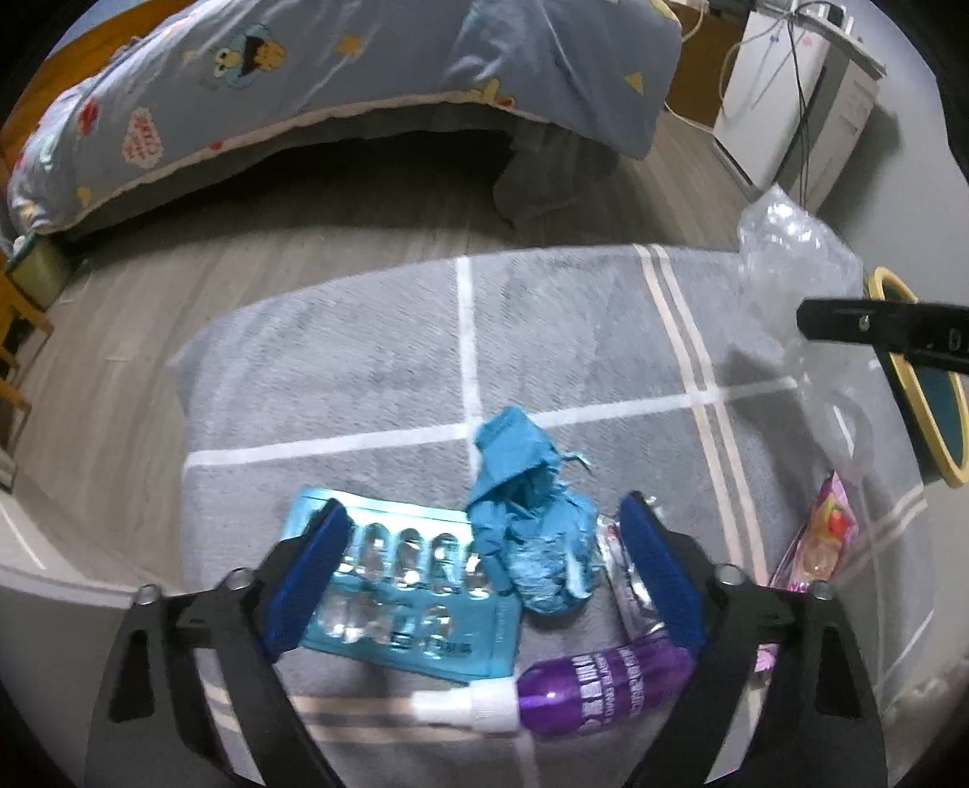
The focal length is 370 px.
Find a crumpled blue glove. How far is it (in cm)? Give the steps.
Position in the image: (526, 522)
Edge pixels: (465, 509), (596, 513)
Size in the image = √((596 − 465)² + (513 − 509)²) = 131 px
True size ≈ 4.5 cm
Distance from the camera = focal length × true size / size in the image = 370 × 4.5 / 131 = 12.7 cm
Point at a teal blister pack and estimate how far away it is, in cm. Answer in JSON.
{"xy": [400, 588], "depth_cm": 12.4}
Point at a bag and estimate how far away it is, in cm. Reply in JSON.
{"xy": [787, 255], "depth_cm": 11.1}
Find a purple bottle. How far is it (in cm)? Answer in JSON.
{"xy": [593, 685], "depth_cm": 9.3}
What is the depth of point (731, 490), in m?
0.154
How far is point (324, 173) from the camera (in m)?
0.650
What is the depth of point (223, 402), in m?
0.163
